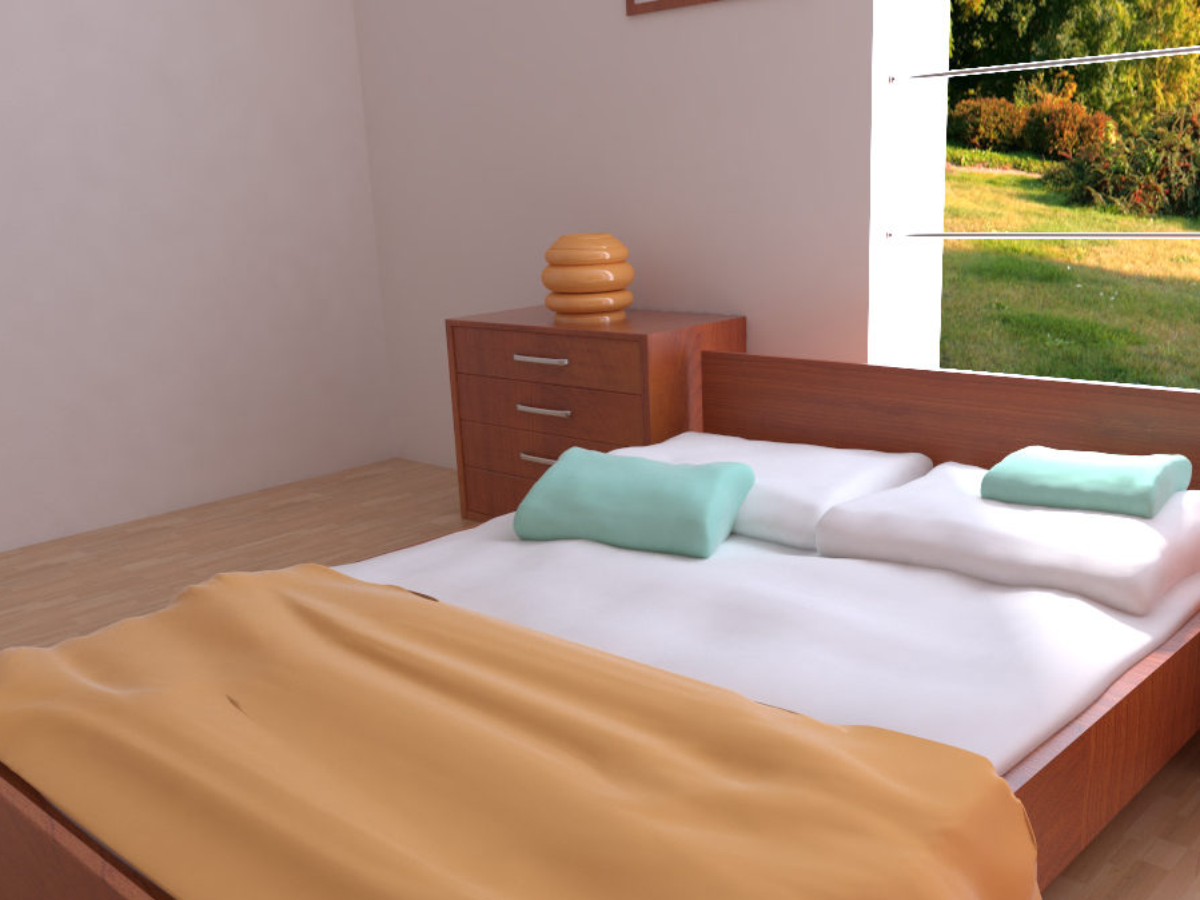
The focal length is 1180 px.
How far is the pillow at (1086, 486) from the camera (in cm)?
222.6
